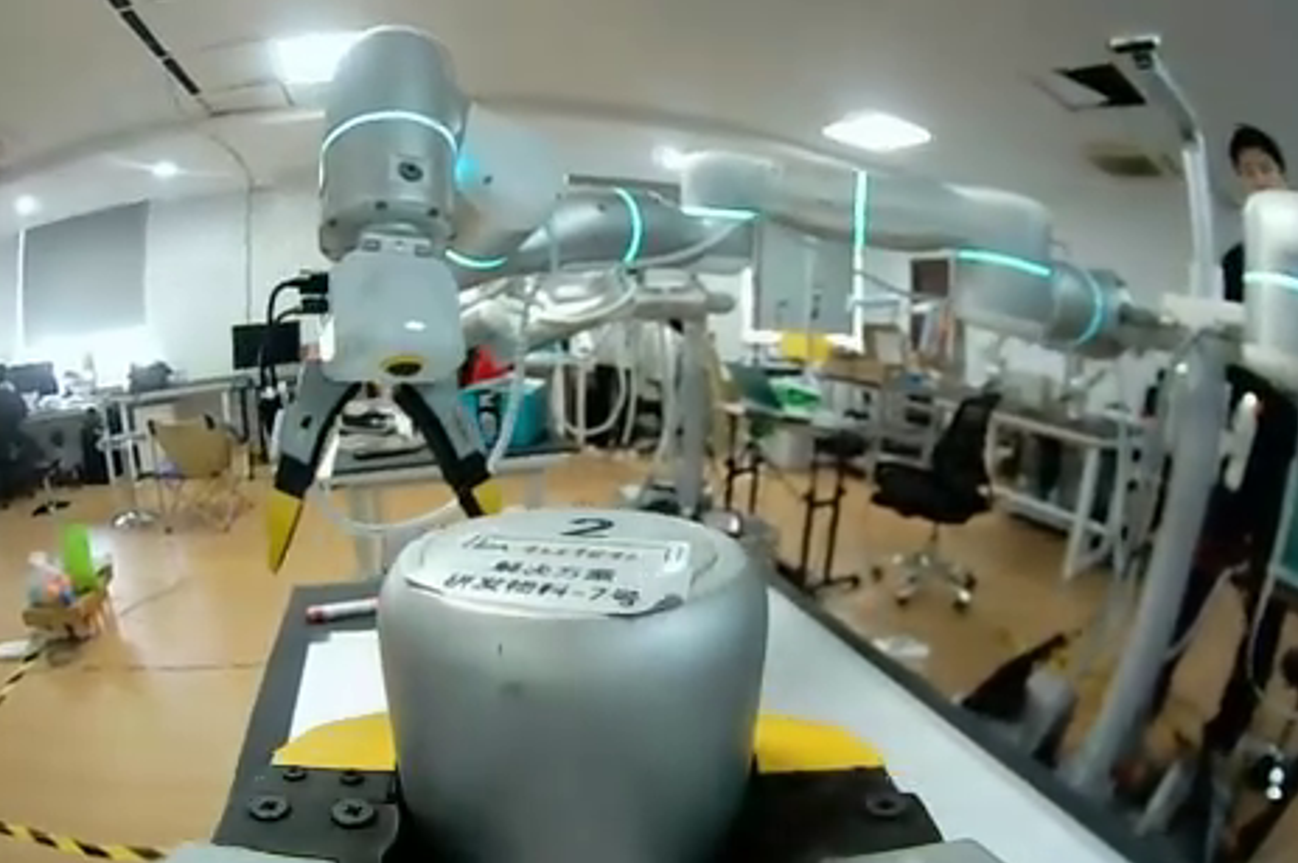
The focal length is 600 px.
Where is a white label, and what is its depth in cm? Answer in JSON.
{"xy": [584, 572], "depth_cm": 7.3}
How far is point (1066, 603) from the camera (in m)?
2.022
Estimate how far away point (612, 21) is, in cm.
234.9
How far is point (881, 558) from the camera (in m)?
2.703
